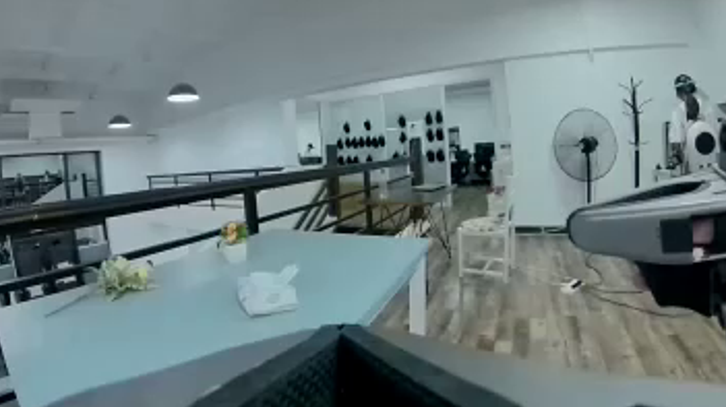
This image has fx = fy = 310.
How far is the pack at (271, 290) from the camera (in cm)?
71.1
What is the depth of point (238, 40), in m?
4.81
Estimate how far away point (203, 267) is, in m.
0.95
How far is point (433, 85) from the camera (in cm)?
539.1
